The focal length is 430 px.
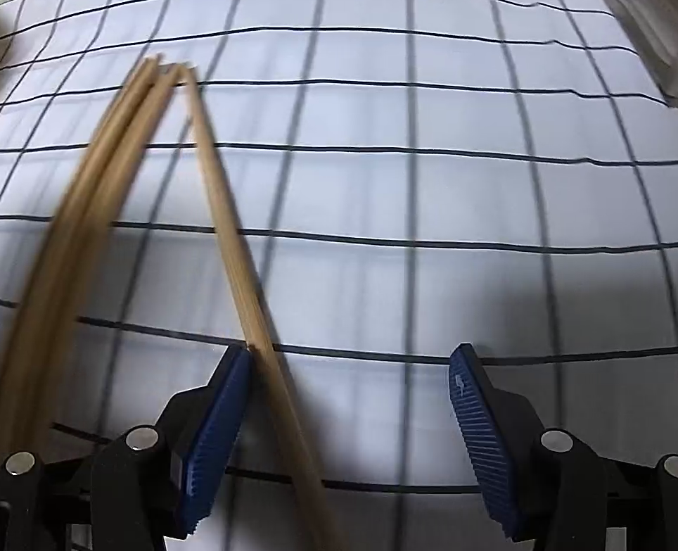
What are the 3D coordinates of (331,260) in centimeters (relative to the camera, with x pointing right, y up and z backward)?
(-0.2, 0.5, -14.0)

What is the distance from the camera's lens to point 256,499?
0.109 metres

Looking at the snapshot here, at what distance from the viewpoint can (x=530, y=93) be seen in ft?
0.540

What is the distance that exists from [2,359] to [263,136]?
13.5 centimetres

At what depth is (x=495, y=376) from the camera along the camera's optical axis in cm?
12.0

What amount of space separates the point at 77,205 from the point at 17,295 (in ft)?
0.144

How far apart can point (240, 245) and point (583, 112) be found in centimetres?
15.2

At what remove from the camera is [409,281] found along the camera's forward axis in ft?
0.445

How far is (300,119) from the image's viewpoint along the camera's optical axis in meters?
0.167

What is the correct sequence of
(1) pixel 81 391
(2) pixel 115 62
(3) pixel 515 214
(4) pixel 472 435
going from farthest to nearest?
(2) pixel 115 62, (3) pixel 515 214, (1) pixel 81 391, (4) pixel 472 435

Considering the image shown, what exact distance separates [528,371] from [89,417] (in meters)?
0.139

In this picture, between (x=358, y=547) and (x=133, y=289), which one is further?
(x=133, y=289)

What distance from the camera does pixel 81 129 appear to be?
171 millimetres

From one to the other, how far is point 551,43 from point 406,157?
11.1cm

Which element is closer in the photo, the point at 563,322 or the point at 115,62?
the point at 563,322

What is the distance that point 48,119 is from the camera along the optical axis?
17.6 cm

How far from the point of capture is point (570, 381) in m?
0.116

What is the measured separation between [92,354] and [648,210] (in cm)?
20.7

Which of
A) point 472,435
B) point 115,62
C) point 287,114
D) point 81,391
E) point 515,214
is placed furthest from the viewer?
point 115,62

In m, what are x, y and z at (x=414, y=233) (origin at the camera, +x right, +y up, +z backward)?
(0.025, 0.014, -0.143)

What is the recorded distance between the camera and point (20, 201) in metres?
0.155

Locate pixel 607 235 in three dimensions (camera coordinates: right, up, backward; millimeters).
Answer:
(96, 14, -133)

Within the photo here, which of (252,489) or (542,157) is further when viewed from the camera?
(542,157)
